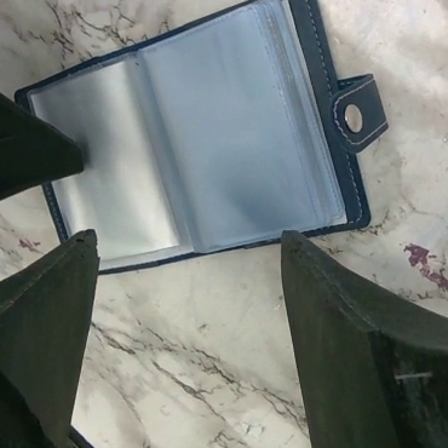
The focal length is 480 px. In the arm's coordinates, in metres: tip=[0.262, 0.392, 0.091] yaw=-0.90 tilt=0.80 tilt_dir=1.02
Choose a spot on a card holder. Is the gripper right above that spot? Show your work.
Card holder: at (219, 133)
Going straight down, the gripper lands at: (247, 203)
Gap right in the picture ≈ -0.012 m
Gap up in the picture ≈ 0.031 m
Picture right, in the arm's axes = (cos(yaw), sin(yaw)) = (cos(-0.90), sin(-0.90)) = (0.622, -0.783)
Picture up, in the arm's axes = (-sin(yaw), cos(yaw)) = (0.783, 0.622)
Move = gap right · picture right + gap up · picture up = -0.012 · (0.622, -0.783) + 0.031 · (0.783, 0.622) = (0.017, 0.029) m
New position = tip + move = (0.262, 0.392) + (0.017, 0.029) = (0.279, 0.421) m
Distance to move = √(0.017² + 0.029²) = 0.034 m
Lined up (within 0.02 m)? 0.034 ≥ 0.02, so no
